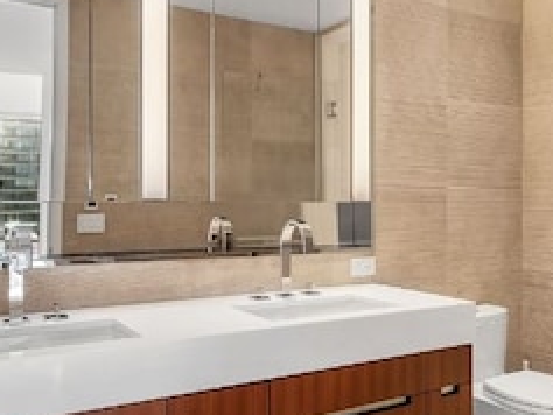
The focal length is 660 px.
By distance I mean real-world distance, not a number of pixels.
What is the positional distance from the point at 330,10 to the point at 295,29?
0.18m

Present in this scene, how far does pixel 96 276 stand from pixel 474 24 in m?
1.99

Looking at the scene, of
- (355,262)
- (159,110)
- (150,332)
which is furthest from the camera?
(355,262)

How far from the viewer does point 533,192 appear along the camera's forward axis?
302cm

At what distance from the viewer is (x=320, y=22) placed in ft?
8.46

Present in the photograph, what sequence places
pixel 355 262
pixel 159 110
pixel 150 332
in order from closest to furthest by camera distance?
pixel 150 332 → pixel 159 110 → pixel 355 262

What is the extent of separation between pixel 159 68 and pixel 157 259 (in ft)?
2.10

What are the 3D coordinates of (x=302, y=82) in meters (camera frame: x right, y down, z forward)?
(0.11, -0.49, 2.56)

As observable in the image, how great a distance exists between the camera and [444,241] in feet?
9.38

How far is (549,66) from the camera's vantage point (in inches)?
116

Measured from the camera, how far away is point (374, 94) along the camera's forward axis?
2.69 meters

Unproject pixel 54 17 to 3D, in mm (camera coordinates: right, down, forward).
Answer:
(-662, -585, 2066)

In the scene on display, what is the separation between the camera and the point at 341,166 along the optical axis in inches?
104

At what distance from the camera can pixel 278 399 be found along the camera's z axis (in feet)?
5.88

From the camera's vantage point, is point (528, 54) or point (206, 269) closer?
point (206, 269)

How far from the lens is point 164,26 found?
7.38 feet

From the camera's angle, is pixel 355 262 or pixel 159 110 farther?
pixel 355 262

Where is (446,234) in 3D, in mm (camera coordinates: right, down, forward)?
(773, 116, 2867)

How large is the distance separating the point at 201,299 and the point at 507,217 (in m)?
1.56

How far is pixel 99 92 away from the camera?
2137 mm

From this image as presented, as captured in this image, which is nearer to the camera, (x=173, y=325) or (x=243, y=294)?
(x=173, y=325)

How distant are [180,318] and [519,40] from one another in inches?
85.7

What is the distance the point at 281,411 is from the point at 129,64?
120cm
